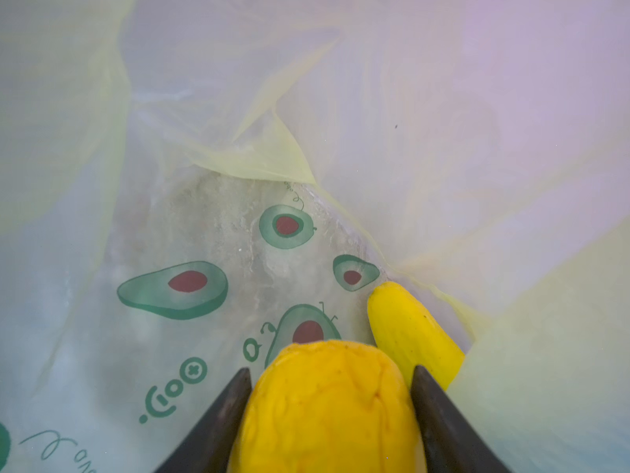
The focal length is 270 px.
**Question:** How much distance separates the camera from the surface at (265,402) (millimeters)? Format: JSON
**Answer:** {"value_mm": 72}

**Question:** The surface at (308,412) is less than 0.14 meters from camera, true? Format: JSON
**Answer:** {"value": true}

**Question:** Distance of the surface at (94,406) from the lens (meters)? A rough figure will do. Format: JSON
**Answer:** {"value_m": 0.17}

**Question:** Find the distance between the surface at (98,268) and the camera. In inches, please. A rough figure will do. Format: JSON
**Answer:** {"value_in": 8}

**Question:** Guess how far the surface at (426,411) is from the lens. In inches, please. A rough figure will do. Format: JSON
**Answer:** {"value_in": 3}

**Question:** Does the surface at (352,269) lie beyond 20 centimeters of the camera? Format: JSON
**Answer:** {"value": true}

